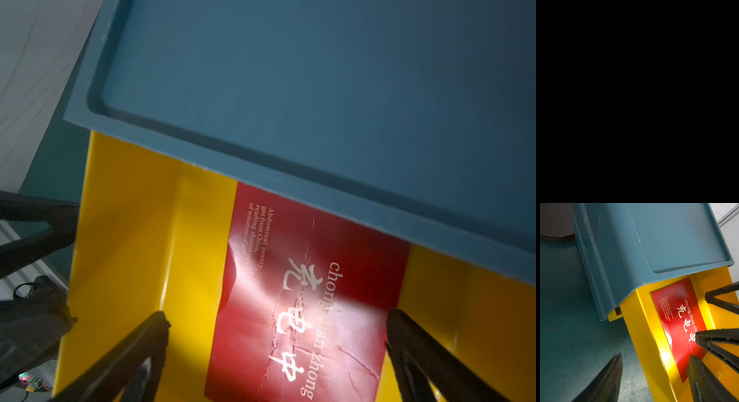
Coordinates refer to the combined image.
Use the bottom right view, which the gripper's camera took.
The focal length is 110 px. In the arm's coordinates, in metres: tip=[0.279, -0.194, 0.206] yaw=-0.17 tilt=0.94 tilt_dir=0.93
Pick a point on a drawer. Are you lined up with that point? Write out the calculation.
Drawer: at (638, 340)
Where the gripper would land if lowered vertically: (650, 360)
Gap right in the image ≈ -0.007 m
Gap up in the image ≈ 0.016 m
Image right, in the arm's axes = (cos(yaw), sin(yaw)) = (cos(-0.17), sin(-0.17)) = (0.986, -0.169)
Image up, in the arm's axes = (-sin(yaw), cos(yaw)) = (0.169, 0.986)
Move = gap right × image right + gap up × image up = -0.007 × (0.986, -0.169) + 0.016 × (0.169, 0.986) = (-0.004, 0.017) m
Goal = tip + move = (0.279, -0.194) + (-0.004, 0.017) = (0.275, -0.177) m
Length of the move = √((-0.004)² + 0.017²) = 0.017 m
Lined up (within 0.02 m)? 0.017 < 0.02, so yes
